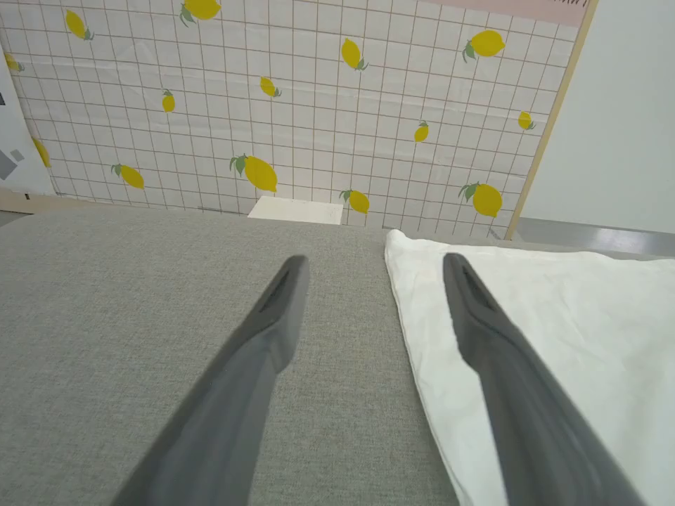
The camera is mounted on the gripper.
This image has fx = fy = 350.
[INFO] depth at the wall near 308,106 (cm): 79.1
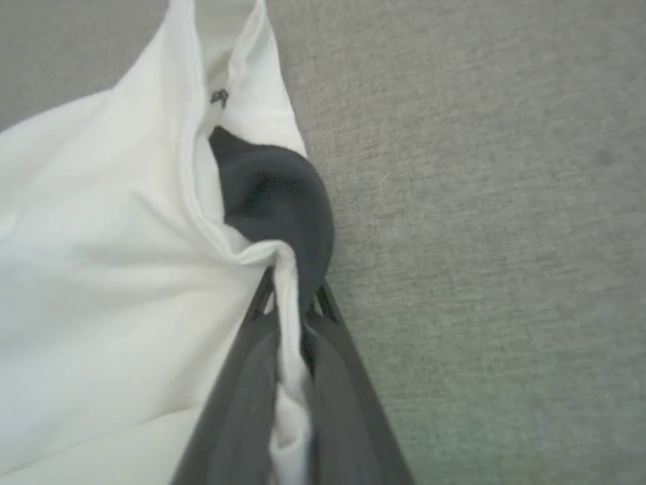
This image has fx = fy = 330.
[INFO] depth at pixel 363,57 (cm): 12.2
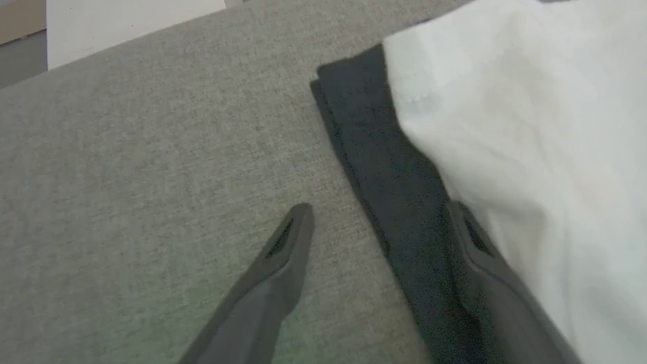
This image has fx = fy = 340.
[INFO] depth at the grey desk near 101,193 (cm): 11.0
